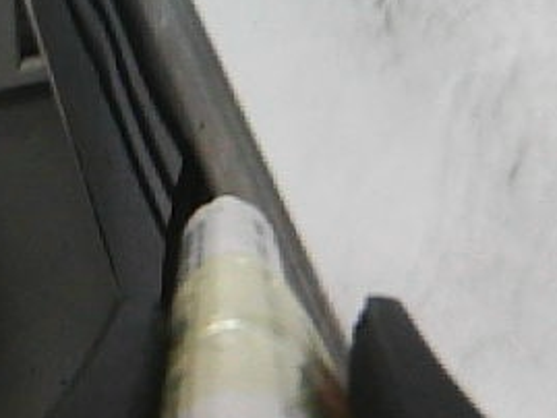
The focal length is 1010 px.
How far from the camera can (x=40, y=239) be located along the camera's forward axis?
1308 millimetres

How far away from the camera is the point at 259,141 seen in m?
0.316

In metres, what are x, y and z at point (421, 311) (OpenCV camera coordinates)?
(0.038, 0.027, 0.273)

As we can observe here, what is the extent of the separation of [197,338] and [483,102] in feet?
0.604

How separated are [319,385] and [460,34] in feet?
0.634

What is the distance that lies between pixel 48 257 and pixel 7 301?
0.243 feet

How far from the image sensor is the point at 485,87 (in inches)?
10.77

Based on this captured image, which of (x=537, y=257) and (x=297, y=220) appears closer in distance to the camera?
(x=537, y=257)

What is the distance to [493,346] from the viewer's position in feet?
0.852

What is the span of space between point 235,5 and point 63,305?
0.985 metres

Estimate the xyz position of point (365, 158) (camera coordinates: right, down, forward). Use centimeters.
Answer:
(2.5, -1.5, 29.2)

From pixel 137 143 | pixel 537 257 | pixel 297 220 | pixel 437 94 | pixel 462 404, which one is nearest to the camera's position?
pixel 462 404

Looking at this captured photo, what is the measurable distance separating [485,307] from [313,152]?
0.233ft

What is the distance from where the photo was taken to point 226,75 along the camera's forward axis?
32.9 cm

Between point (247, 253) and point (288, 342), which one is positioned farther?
point (247, 253)

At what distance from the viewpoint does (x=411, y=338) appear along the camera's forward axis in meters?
0.105

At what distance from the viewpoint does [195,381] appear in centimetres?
9.8

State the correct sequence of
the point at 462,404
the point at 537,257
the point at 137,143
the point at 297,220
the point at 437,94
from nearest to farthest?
the point at 462,404
the point at 537,257
the point at 437,94
the point at 297,220
the point at 137,143

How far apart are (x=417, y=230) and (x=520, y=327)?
0.038 m

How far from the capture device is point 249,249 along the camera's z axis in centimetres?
13.1

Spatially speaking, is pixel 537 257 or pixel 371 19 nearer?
pixel 537 257

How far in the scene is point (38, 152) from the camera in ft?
4.495

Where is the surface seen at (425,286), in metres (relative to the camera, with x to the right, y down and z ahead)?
(0.039, 0.020, 0.274)
